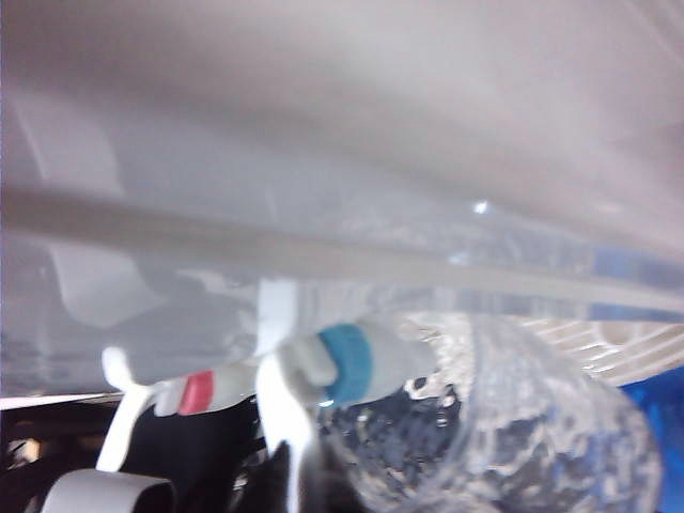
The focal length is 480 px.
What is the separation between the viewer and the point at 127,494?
116 mm

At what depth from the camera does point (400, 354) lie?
0.147 m

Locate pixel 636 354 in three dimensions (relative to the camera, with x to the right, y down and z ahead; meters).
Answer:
(0.148, 0.051, 0.250)

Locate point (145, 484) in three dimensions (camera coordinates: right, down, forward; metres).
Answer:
(-0.050, 0.057, 0.121)

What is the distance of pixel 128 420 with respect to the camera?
207 millimetres

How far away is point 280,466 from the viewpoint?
0.285 feet

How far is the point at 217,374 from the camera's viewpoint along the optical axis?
21.5 cm

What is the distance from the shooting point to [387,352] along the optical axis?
5.56 inches

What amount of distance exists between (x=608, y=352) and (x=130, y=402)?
238mm

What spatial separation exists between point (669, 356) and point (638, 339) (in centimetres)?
1.5

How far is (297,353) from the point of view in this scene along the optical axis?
0.417ft

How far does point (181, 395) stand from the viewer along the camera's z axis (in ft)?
0.687

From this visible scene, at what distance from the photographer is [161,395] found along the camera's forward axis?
0.679 ft

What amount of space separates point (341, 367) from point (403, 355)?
0.084 ft

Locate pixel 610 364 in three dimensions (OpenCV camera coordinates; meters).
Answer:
(0.140, 0.059, 0.261)
